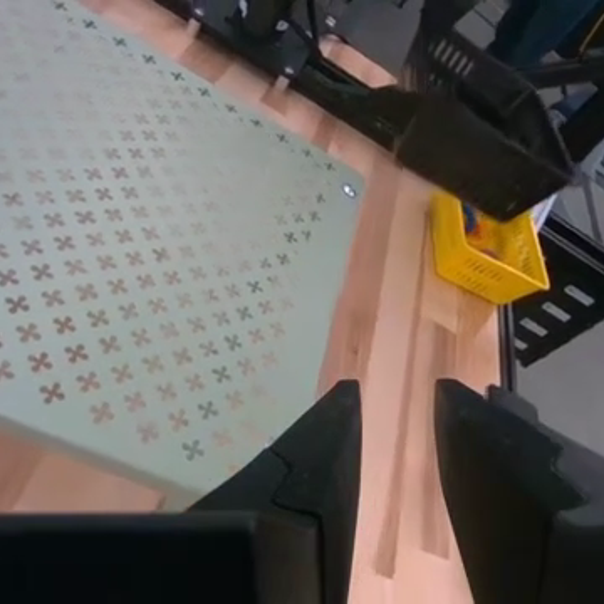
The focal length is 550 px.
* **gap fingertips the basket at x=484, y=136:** 24.5 cm.
